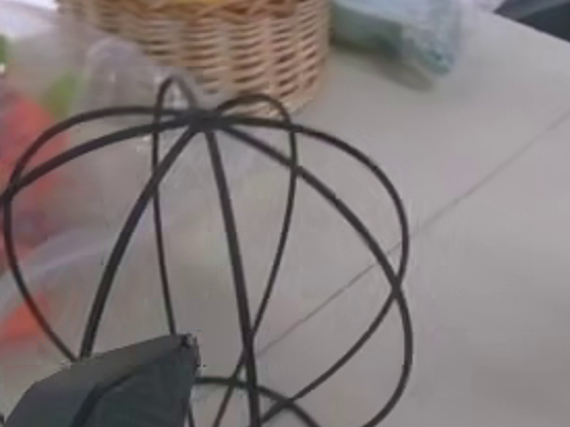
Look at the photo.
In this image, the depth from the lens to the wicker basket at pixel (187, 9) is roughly 22.9 inches.
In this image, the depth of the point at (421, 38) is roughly 27.6 inches.
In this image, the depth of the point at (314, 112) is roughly 25.8 inches.
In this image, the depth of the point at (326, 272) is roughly 19.5 inches.
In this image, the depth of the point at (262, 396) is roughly 16.3 inches.
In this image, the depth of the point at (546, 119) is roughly 26.4 inches.
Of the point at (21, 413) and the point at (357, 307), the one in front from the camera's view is the point at (21, 413).
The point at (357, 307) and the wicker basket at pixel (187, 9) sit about 9.6 inches from each other.
